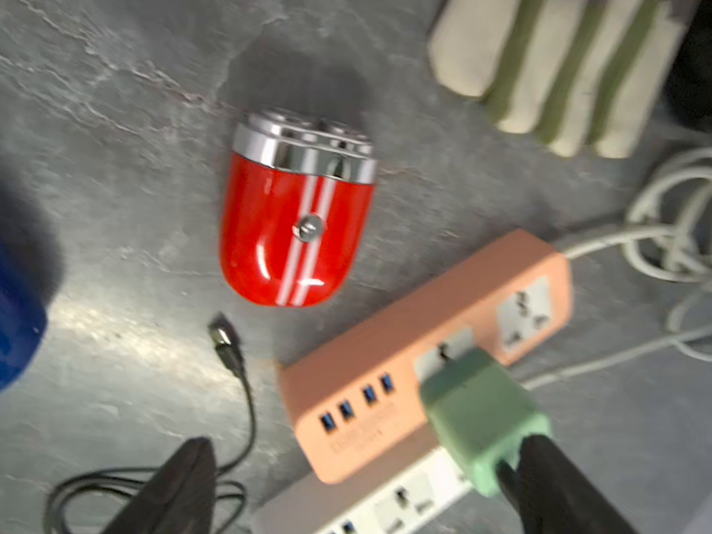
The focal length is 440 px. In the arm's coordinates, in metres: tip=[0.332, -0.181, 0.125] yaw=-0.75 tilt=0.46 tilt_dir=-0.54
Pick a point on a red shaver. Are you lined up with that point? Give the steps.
Red shaver: at (296, 226)
Spot straight below the gripper: (267, 291)
Error right in the image ≈ 0.011 m
Error up in the image ≈ 0.023 m
Image right, in the arm's axes = (cos(yaw), sin(yaw)) = (cos(-0.75), sin(-0.75)) = (0.732, -0.682)
Image up, in the arm's axes = (-sin(yaw), cos(yaw)) = (0.682, 0.732)
Move = error right * image right + error up * image up = 0.011 * (0.732, -0.682) + 0.023 * (0.682, 0.732) = (0.024, 0.009) m
Target = tip + move = (0.332, -0.181) + (0.024, 0.009) = (0.356, -0.172) m
Distance to move = sqrt(0.024^2 + 0.009^2) = 0.026 m
Lined up (within 0.02 m)? 0.026 >= 0.02, so no
